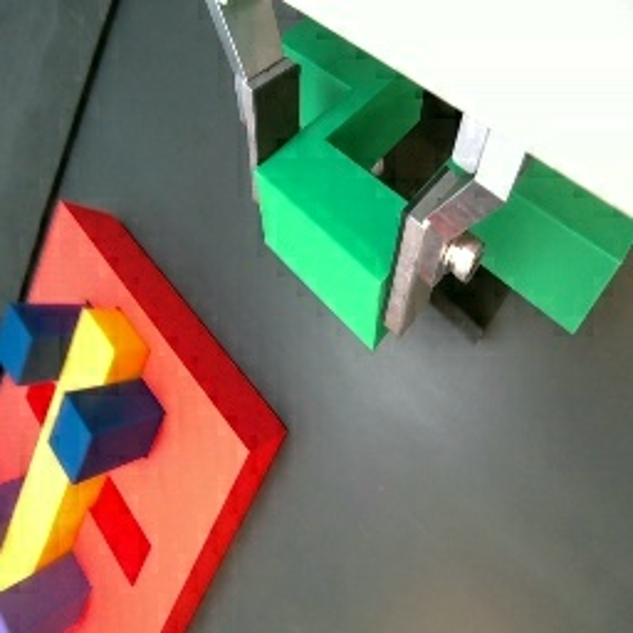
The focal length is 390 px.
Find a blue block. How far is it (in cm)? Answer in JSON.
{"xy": [97, 429], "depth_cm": 22.6}
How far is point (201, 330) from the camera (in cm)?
31.1
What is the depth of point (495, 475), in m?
0.23
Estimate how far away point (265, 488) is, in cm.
29.9
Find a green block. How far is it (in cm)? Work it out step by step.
Pixel: (332, 223)
Endpoints: (258, 171), (390, 192)
Apparent span = sqrt((390 - 258)^2 + (192 - 171)^2) = 134 px
Physical span: about 5.3 cm
Distance from the camera = focal length * physical span / apparent span = 390 * 5.3 / 134 = 15.4 cm
